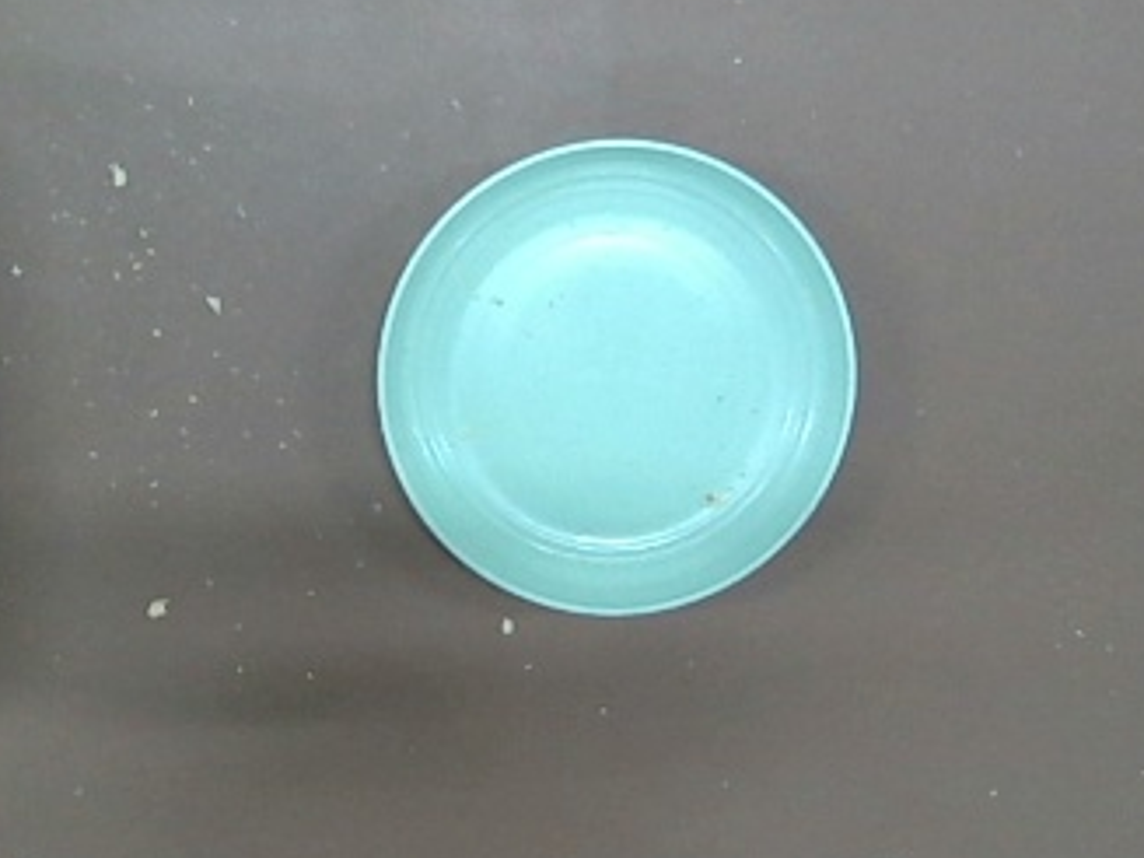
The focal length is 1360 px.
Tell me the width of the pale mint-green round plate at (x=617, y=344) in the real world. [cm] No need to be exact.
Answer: I'd put it at 20 cm.
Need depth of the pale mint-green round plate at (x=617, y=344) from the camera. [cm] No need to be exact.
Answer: The camera is 58 cm from the pale mint-green round plate at (x=617, y=344).
